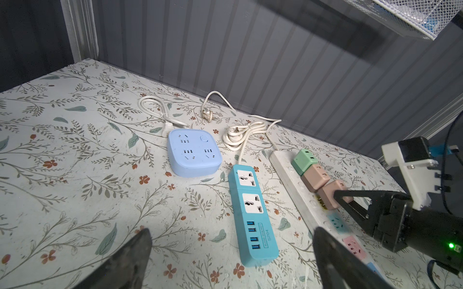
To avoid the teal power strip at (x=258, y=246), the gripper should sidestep left.
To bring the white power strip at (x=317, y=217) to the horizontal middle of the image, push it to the left.
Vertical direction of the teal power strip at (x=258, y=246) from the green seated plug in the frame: down
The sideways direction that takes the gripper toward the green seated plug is right.
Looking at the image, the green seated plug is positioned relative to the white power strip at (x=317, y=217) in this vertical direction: up.
